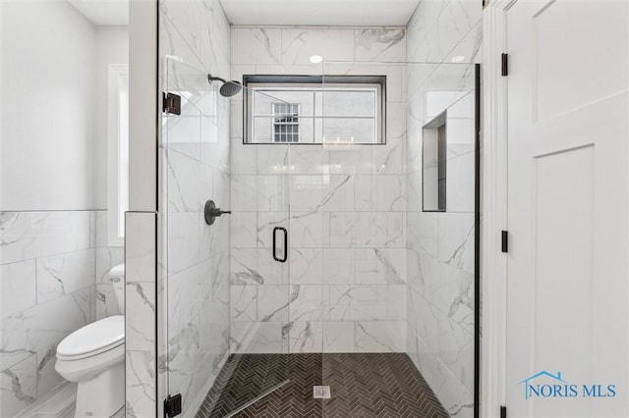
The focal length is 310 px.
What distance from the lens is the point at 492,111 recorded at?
138 cm

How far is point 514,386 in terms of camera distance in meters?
1.28

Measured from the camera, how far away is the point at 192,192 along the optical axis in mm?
1709

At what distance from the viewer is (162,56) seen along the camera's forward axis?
145 centimetres

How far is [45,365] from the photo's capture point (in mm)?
2012

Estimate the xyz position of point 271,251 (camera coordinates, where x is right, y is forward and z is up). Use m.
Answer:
(-0.29, 2.09, -0.29)

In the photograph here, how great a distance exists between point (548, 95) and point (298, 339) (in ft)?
6.66

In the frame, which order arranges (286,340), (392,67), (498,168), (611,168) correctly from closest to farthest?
(611,168) → (498,168) → (392,67) → (286,340)

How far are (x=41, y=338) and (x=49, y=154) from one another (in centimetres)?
120

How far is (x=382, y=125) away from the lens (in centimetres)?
171

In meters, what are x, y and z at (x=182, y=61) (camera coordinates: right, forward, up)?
(-0.70, 1.65, 0.78)

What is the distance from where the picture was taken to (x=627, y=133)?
31.8 inches

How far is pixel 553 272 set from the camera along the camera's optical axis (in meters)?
1.07

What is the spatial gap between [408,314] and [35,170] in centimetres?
246

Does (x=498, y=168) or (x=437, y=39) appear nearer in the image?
(x=498, y=168)

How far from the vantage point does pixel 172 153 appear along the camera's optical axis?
1532 mm

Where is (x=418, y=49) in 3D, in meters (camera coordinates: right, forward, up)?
(0.78, 2.35, 1.20)

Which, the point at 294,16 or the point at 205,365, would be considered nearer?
the point at 205,365

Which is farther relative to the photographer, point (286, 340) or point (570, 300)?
point (286, 340)

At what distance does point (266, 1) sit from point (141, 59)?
4.27 feet

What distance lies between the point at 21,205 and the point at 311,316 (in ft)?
6.28

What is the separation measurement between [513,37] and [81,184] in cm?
282

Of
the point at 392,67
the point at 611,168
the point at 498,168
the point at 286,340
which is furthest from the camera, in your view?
the point at 286,340
